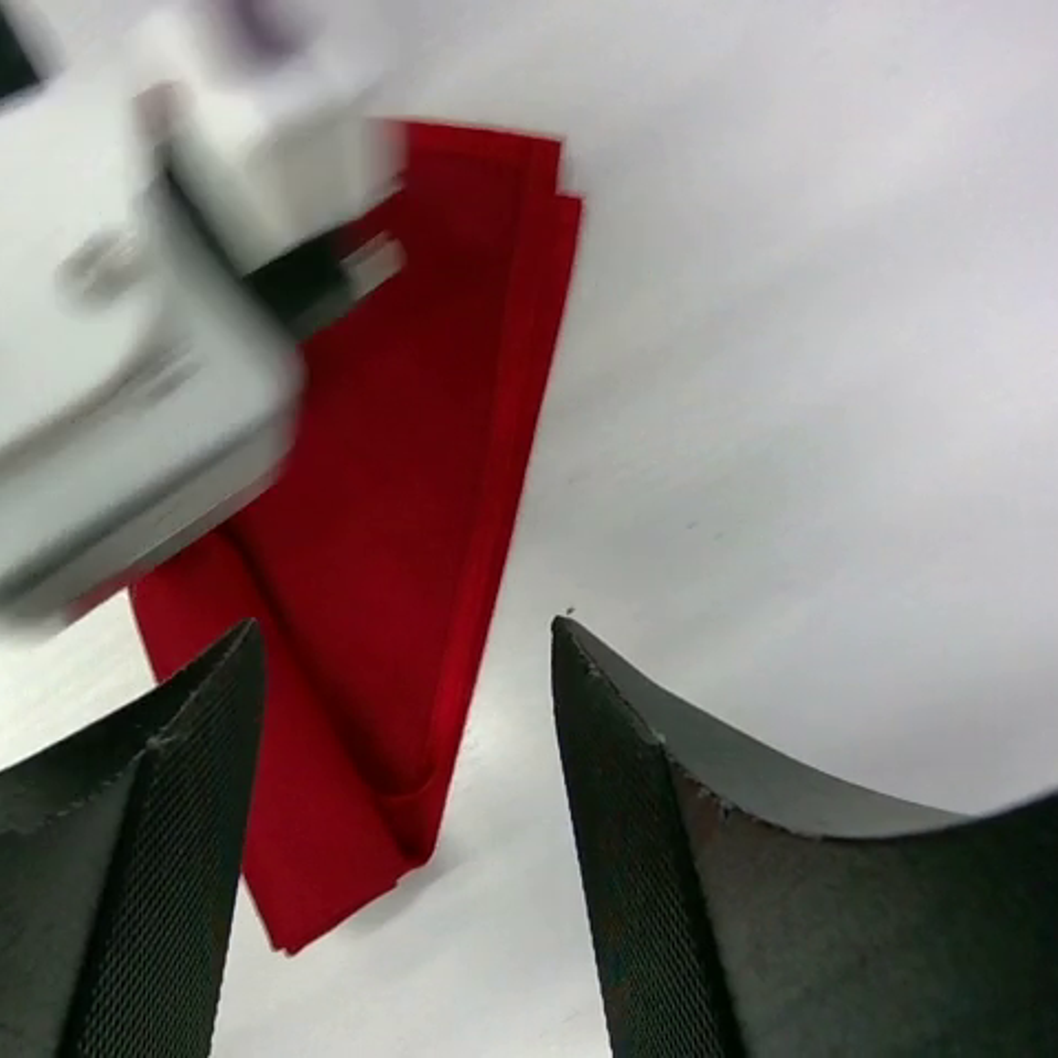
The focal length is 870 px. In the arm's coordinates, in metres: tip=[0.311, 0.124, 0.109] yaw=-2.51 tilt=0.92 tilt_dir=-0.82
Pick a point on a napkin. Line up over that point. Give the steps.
Napkin: at (419, 444)
Where the gripper would land: (462, 618)
Offset right in the image ~ -0.011 m
Offset up in the image ~ 0.050 m
Image right, in the arm's axes = (cos(yaw), sin(yaw)) = (cos(-2.51), sin(-2.51)) = (-0.807, -0.590)
Image up, in the arm's axes = (-sin(yaw), cos(yaw)) = (0.590, -0.807)
Move = offset right * image right + offset up * image up = -0.011 * (-0.807, -0.590) + 0.050 * (0.590, -0.807) = (0.038, -0.034) m
New position = tip + move = (0.311, 0.124) + (0.038, -0.034) = (0.349, 0.090) m
Length of the move = sqrt(0.038**2 + (-0.034)**2) = 0.051 m
Lined up already (within 0.02 m)? 0.051 >= 0.02, so no
